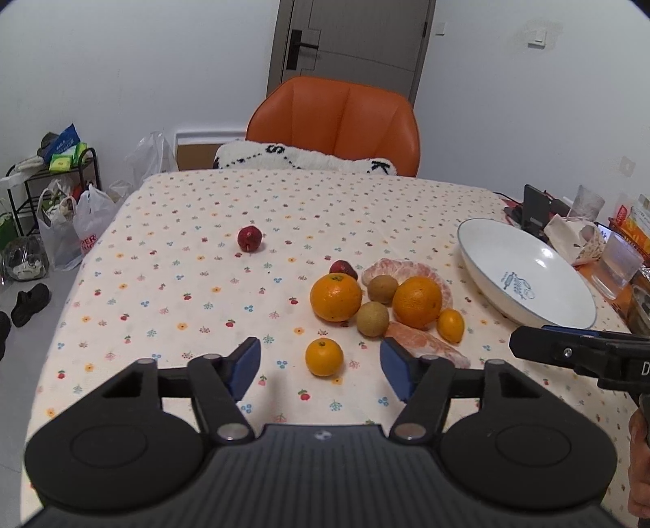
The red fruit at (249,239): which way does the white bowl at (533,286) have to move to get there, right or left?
Left.
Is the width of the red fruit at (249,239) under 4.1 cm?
Yep.
